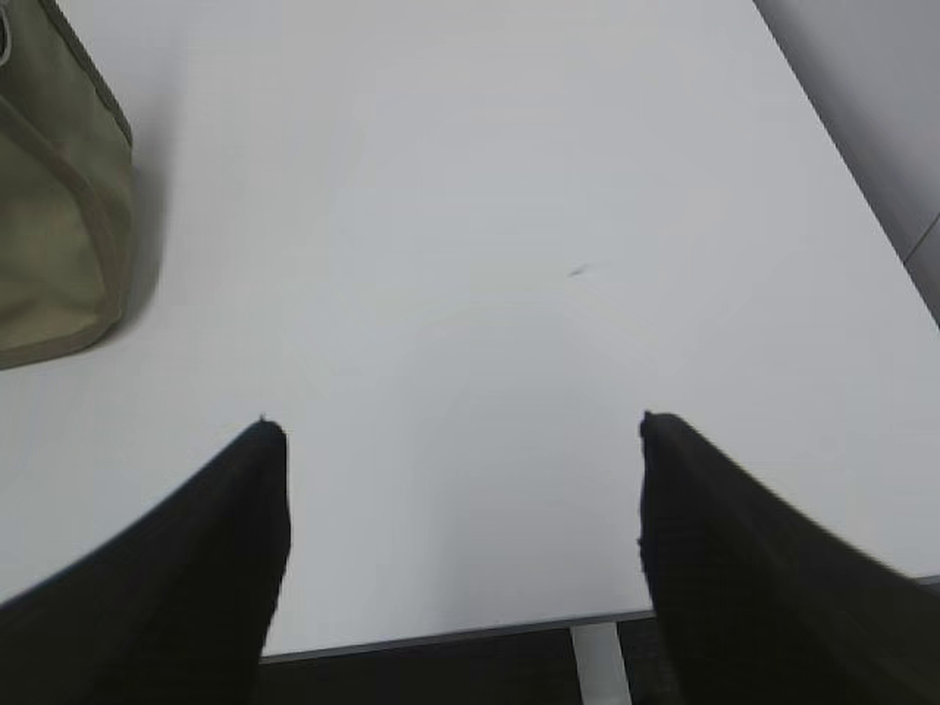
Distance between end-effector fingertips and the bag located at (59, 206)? 0.316 m in a straight line.
